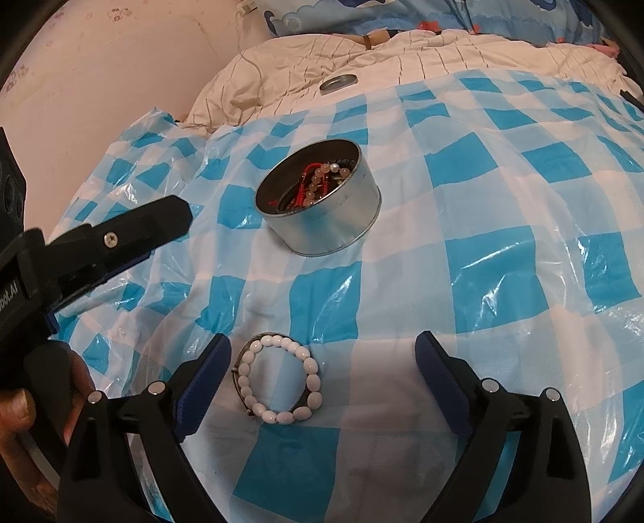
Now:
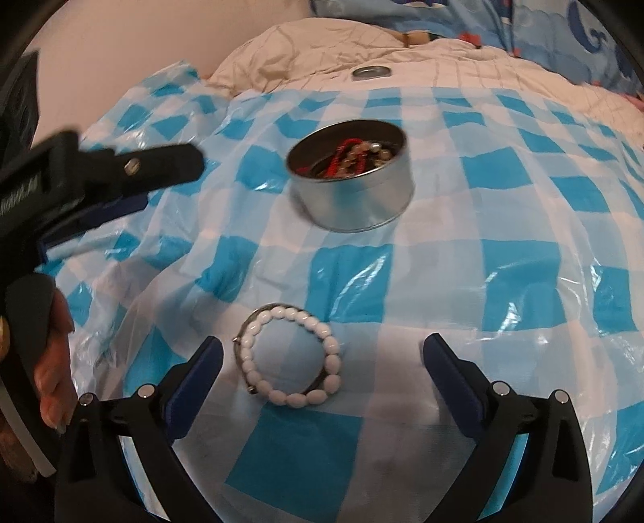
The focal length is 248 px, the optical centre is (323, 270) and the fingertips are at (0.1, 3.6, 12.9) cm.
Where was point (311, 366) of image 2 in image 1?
[295, 386]
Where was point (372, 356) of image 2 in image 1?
[347, 372]
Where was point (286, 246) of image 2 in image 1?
[269, 278]
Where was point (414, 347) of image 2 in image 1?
[388, 358]
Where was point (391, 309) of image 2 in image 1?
[364, 325]
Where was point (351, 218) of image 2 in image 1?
[322, 242]
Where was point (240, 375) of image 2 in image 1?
[239, 400]
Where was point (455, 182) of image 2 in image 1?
[419, 183]
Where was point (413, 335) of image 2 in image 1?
[386, 346]
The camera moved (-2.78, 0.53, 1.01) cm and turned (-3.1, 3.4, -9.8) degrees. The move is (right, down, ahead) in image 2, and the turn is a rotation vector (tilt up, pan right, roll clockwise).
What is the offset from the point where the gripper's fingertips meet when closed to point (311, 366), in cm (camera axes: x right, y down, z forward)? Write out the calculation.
In image 1: (295, 386)
Lens distortion: too large to triangulate
Estimated depth ~ 12.6 cm
Right of the camera ~ -0.7 cm
Down from the camera ~ 5.2 cm
Offset = (right, down, depth) - fingertips = (-0.7, 5.2, 12.6) - (0.1, 3.6, 12.9) = (-0.8, 1.6, -0.3) cm
Between the fingers? maybe
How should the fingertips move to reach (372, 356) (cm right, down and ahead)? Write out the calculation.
In image 1: (347, 372)
Lens distortion: small
With the camera's turn undone = (347, 372) rotated by (3.1, -3.4, 9.8) degrees = (316, 358)
Shift in x = 316 - 372 = -56 px
Pixels from centre = 316 - 323 = -7 px
Depth = (focal length * move right - pixels from centre * move ahead) / shift = (248 * (-2.78) - (-7) * 1.01) / (-56) = (-689.44 - (-7.07)) / (-56) = -682.37 / (-56) = 12.2 cm
Right of the camera ~ 2.6 cm
Down from the camera ~ 4.5 cm
Offset = (right, down, depth) - fingertips = (2.6, 4.5, 12.2) - (0.1, 3.6, 12.9) = (2.5, 0.9, -0.7) cm
Between the fingers? maybe
